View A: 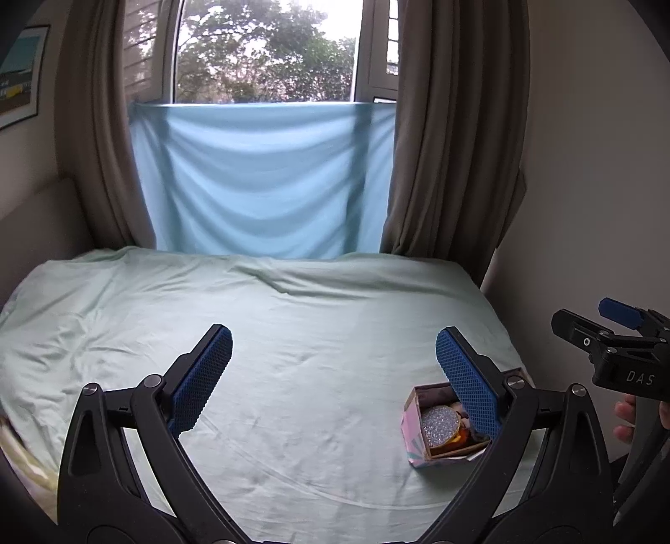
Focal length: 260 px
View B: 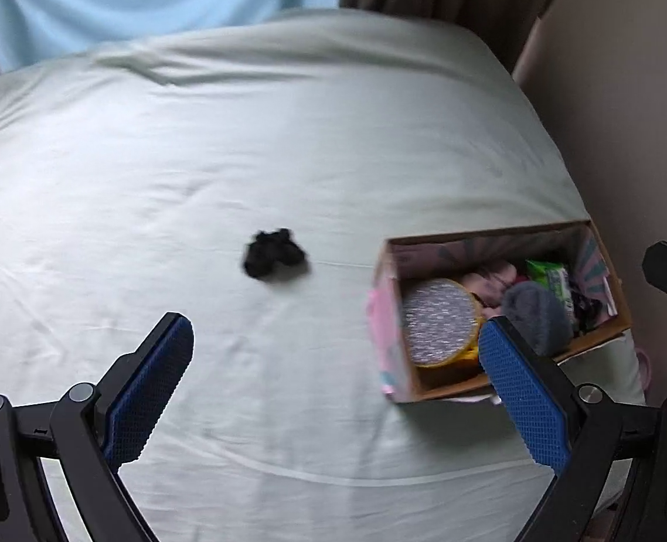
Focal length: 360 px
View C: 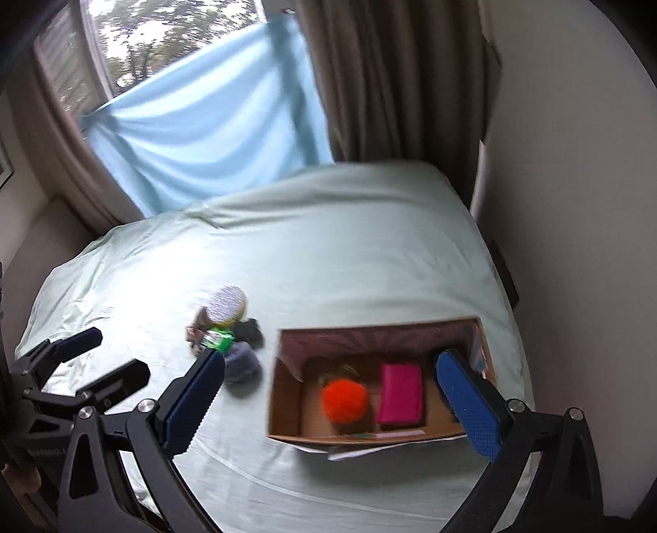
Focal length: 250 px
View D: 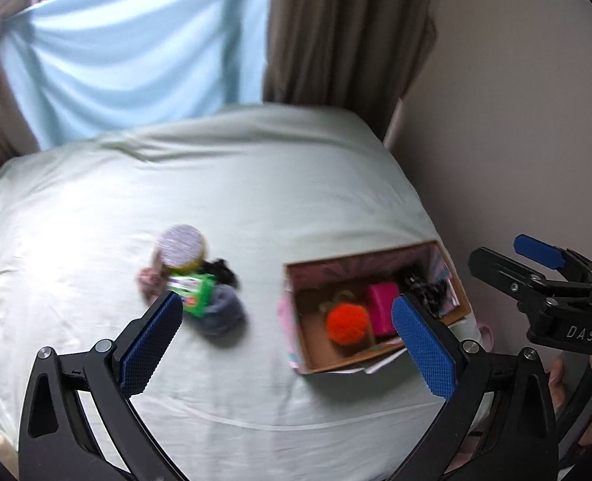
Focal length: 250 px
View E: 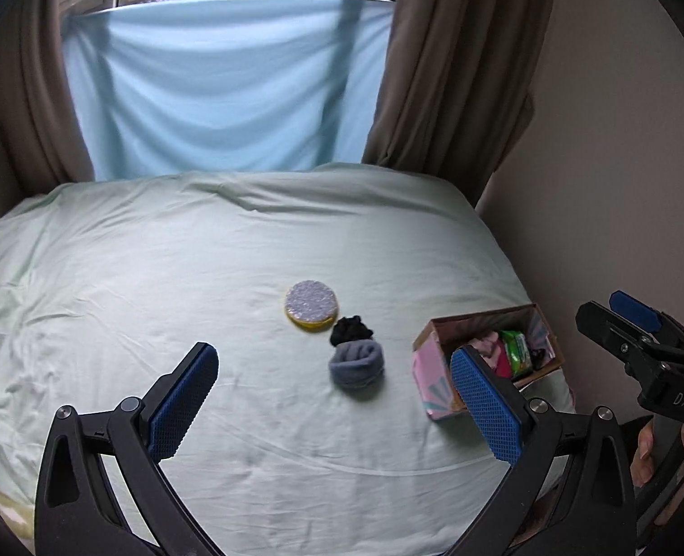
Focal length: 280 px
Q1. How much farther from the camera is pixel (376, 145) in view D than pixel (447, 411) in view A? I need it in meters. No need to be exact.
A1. 0.26 m

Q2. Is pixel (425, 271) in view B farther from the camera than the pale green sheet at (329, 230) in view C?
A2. No

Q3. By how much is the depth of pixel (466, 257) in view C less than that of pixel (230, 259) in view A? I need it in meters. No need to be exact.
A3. 0.52 m

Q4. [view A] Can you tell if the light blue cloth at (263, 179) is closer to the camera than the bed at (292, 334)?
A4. No

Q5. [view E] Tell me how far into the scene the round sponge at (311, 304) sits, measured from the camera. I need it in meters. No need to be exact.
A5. 0.56 m

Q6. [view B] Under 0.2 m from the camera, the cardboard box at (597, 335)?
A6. No

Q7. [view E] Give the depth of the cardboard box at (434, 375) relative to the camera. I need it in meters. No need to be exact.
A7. 0.45 m

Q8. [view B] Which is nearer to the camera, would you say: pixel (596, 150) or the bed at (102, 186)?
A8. The bed at (102, 186)

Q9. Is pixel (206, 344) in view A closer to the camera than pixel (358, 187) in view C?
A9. Yes

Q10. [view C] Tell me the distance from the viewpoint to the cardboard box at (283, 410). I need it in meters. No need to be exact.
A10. 0.33 m

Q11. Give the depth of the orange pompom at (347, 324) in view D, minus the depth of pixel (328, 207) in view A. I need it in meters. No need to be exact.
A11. -0.69 m

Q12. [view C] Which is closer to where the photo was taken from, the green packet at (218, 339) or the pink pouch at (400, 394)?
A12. The pink pouch

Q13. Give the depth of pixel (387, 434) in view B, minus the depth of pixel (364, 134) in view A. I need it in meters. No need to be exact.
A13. -0.54 m

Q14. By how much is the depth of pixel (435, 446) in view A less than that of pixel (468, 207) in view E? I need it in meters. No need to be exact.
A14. 0.45 m

